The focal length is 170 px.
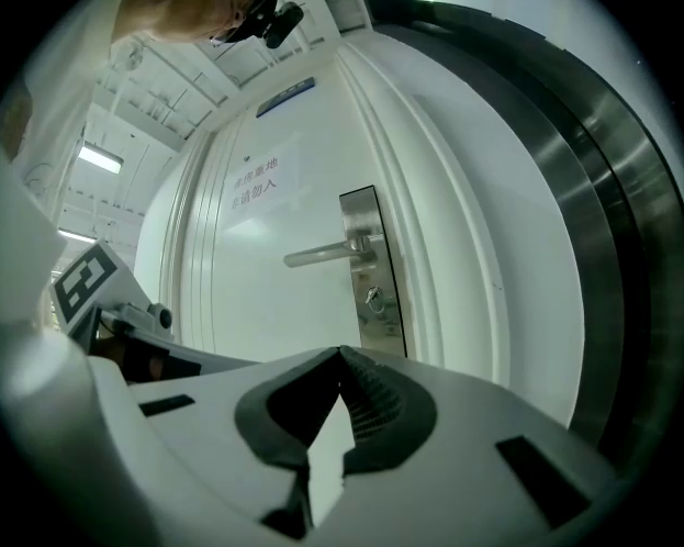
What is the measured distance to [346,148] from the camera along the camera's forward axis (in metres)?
0.32

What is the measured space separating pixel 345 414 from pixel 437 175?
41.5 centimetres

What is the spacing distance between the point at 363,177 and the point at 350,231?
11.9cm

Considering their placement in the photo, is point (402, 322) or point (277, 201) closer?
point (402, 322)

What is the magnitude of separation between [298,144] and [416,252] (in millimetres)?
430

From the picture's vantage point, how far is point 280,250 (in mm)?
340

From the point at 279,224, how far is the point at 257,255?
0.295 feet

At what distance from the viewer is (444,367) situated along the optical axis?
0.18 m

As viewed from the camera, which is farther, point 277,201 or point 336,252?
point 277,201

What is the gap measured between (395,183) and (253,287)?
36.0 cm

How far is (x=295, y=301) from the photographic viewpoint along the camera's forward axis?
12.21 inches

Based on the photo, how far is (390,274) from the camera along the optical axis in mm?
245

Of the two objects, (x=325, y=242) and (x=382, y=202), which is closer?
(x=382, y=202)

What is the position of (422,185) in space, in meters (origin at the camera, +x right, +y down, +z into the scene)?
(0.119, -0.130, 0.213)

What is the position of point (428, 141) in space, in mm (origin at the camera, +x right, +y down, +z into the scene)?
(142, -214, 207)

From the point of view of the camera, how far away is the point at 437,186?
0.20 metres

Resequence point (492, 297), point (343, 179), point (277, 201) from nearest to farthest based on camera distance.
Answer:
point (492, 297)
point (343, 179)
point (277, 201)

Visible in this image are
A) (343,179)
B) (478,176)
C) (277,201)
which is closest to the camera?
(478,176)

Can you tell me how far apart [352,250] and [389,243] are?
0.08 m

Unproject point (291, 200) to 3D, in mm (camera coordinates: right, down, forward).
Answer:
(-116, -167, 351)

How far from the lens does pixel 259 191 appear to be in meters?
0.40

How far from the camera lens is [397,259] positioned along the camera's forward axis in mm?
251

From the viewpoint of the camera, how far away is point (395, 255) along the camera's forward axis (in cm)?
25.3
